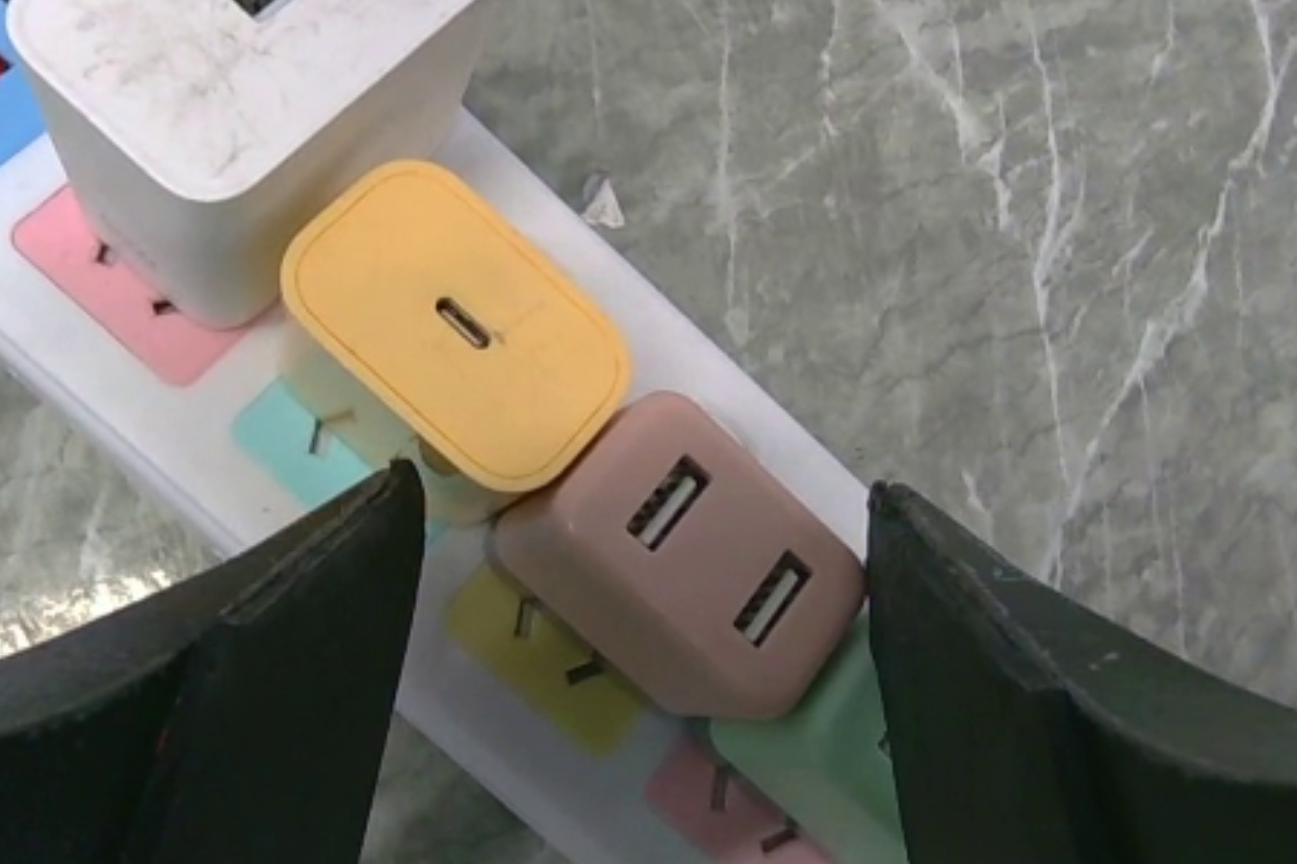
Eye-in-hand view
**To reach the white charger @ column 258, row 15 starting at the pink charger @ column 674, row 550, which would be the wrong way to move in the image, right or left?**
right

**To bring the pink charger @ column 674, row 550 toward the white charger @ column 258, row 15, should the gripper drag it leftward in the image?**
yes

**If the photo were a map with north at the top, would the white charger @ column 258, row 15 be south of the pink charger @ column 674, row 550?**
no

